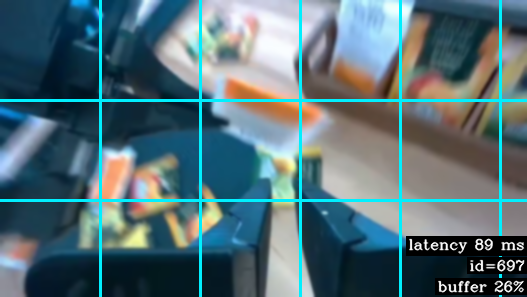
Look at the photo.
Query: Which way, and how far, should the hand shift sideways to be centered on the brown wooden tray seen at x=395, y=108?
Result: From here, 10.4cm to the right.
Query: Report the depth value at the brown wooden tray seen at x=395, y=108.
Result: Around 22.9cm.
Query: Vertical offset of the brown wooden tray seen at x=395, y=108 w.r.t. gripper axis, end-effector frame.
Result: A correction of 0.6cm up.
